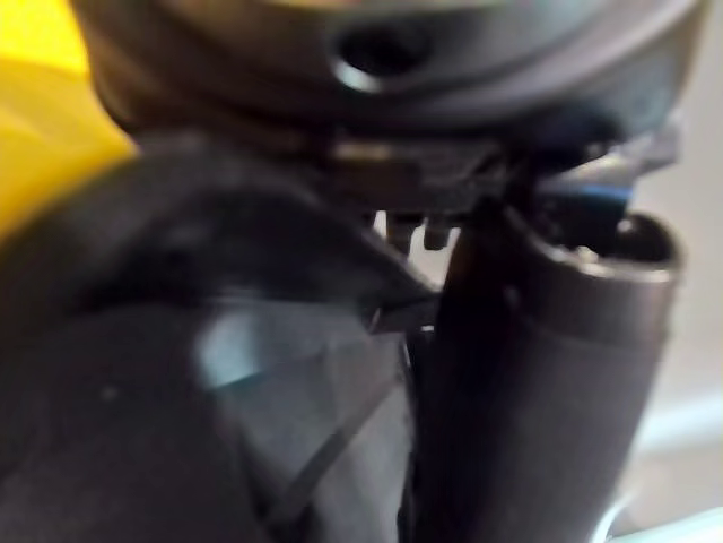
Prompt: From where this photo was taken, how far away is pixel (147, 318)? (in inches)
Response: Close to 2.1 inches.

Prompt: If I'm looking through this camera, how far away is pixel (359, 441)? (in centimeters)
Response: About 9.6 centimeters from the camera.

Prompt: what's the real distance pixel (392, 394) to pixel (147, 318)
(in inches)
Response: It comes to 2.8 inches.

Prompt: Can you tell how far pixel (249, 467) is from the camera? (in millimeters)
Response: I'd say 75 millimeters.

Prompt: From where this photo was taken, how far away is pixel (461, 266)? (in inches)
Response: Its depth is about 2.5 inches.

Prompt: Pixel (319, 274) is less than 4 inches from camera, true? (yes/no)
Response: Yes

